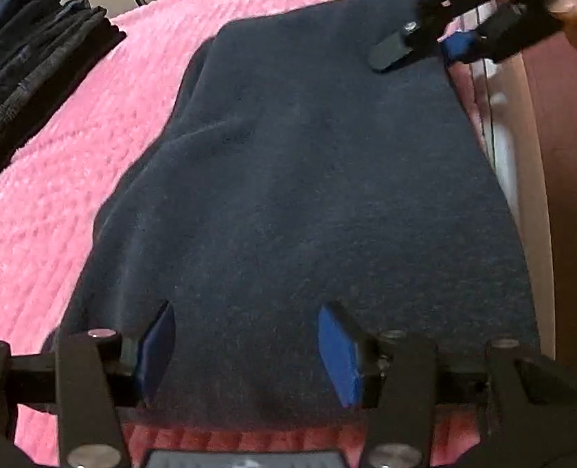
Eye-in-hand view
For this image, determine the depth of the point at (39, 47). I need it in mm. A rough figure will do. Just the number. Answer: 580
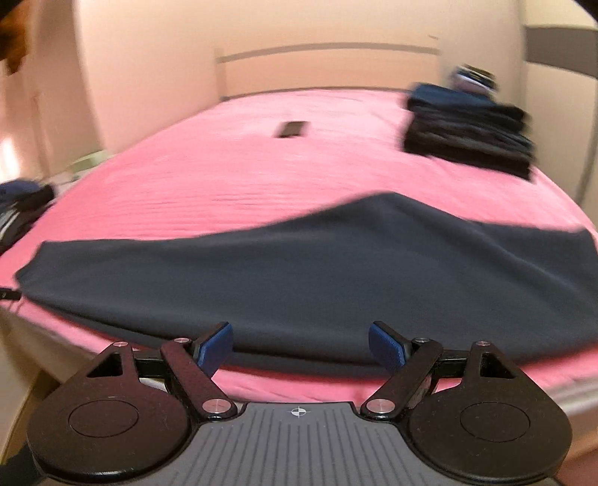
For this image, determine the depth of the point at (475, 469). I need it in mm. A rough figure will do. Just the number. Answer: 33
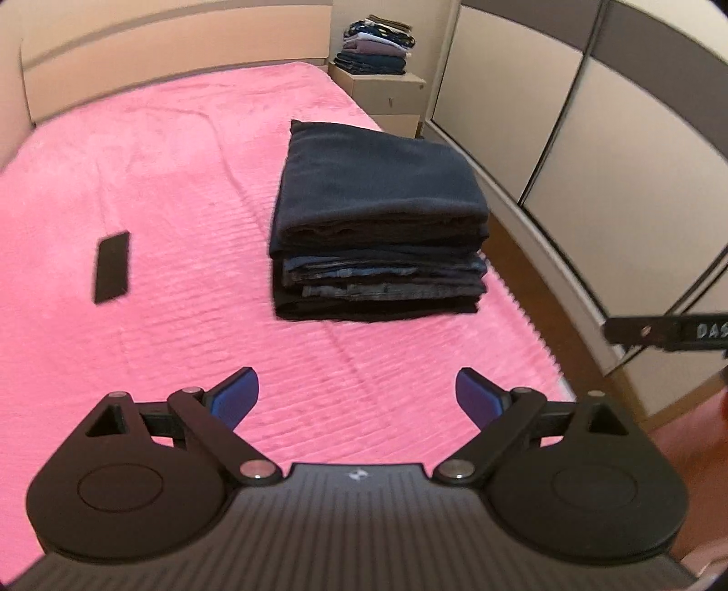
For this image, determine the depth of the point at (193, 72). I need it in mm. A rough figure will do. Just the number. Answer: 999
